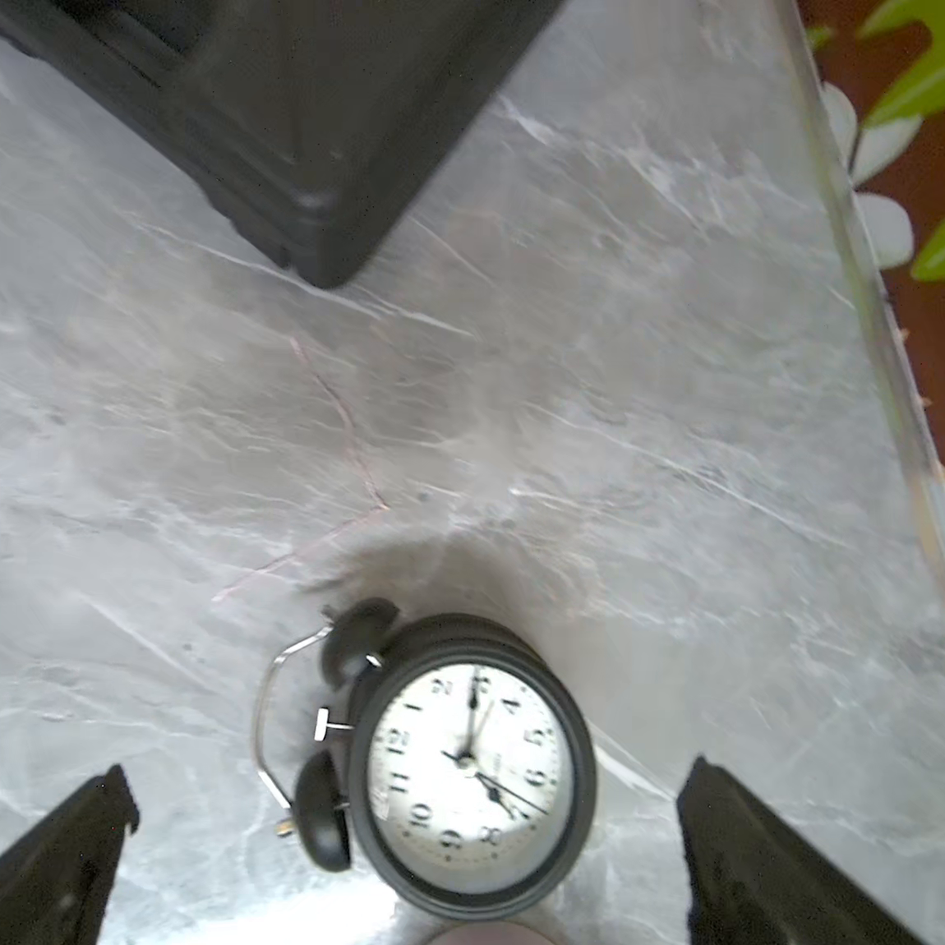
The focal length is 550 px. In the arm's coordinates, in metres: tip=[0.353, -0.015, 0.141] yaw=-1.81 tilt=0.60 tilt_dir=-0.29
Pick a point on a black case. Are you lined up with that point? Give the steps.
Black case: at (310, 104)
Where the gripper would land if lowered vertically: (386, 692)
Offset right in the image ≈ -0.027 m
Offset up in the image ≈ 0.177 m
Image right, in the arm's axes = (cos(yaw), sin(yaw)) = (cos(-1.81), sin(-1.81)) = (-0.237, -0.972)
Image up, in the arm's axes = (-sin(yaw), cos(yaw)) = (0.972, -0.237)
Move = offset right × image right + offset up × image up = -0.027 × (-0.237, -0.972) + 0.177 × (0.972, -0.237) = (0.178, -0.016) m
Target = tip + move = (0.353, -0.015) + (0.178, -0.016) = (0.531, -0.031) m
Length of the move = √(0.178² + (-0.016)²) = 0.179 m
Lined up (within 0.02 m)? 0.179 ≥ 0.02, so no
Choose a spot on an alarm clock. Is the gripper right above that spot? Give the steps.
Alarm clock: at (453, 772)
Where the gripper would land if lowered vertically: (386, 692)
Offset right in the image ≈ 0.024 m
Offset up in the image ≈ -0.025 m
Image right, in the arm's axes = (cos(yaw), sin(yaw)) = (cos(-1.81), sin(-1.81)) = (-0.237, -0.972)
Image up, in the arm's axes = (-sin(yaw), cos(yaw)) = (0.972, -0.237)
Move = offset right × image right + offset up × image up = 0.024 × (-0.237, -0.972) + (-0.025) × (0.972, -0.237) = (-0.030, -0.017) m
Target = tip + move = (0.353, -0.015) + (-0.030, -0.017) = (0.323, -0.032) m
Length of the move = √((-0.030)² + (-0.017)²) = 0.034 m
Lined up (within 0.02 m)? 0.034 ≥ 0.02, so no
